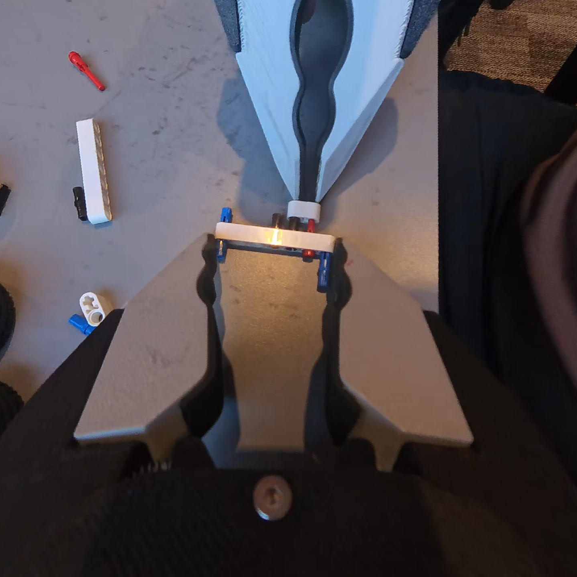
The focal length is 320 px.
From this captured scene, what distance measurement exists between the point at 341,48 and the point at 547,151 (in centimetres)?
20.7

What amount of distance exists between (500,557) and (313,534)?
0.03 m

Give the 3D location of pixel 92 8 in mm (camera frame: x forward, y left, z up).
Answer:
(171, 111, 160)

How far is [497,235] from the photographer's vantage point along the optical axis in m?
0.26

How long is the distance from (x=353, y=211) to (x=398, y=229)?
0.02 meters

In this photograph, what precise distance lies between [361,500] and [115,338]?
0.215 ft

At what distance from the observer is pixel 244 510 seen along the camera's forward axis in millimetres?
50

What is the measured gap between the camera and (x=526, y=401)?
231mm

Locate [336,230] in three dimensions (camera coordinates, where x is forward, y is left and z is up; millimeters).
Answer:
(156, -23, 29)

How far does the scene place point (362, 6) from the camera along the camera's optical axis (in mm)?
105

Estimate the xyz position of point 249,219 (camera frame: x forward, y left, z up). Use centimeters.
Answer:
(15.5, 1.9, 3.4)

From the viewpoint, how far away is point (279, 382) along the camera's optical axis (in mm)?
142

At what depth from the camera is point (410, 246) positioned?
15.7cm

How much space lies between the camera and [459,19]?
0.73 meters

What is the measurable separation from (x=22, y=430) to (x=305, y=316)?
0.344 feet

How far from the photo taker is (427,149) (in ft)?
0.54

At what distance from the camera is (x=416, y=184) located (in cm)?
16.2
